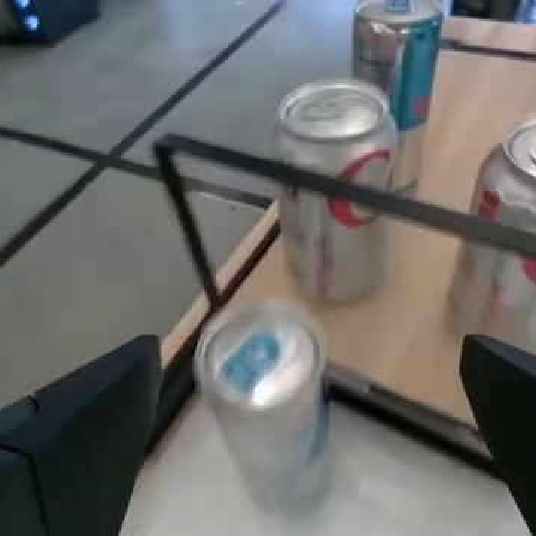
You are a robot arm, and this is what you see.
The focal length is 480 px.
- To push the blue-and-silver beverage can at (x=398, y=24) toward the round metal can at (x=261, y=347), which side of the blue-and-silver beverage can at (x=398, y=24) does my hand go on, right or left, from the camera's view?
Options: left | right
- right
- Reading the scene left to right like a line of text, which comes first, the round metal can at (x=261, y=347) or the blue-and-silver beverage can at (x=398, y=24)?
Options: the round metal can | the blue-and-silver beverage can
- the round metal can
- If the image is revealed gradually from the bottom up, which of the blue-and-silver beverage can at (x=398, y=24) or the round metal can at (x=261, y=347) appears last?
Options: the blue-and-silver beverage can | the round metal can
- the blue-and-silver beverage can
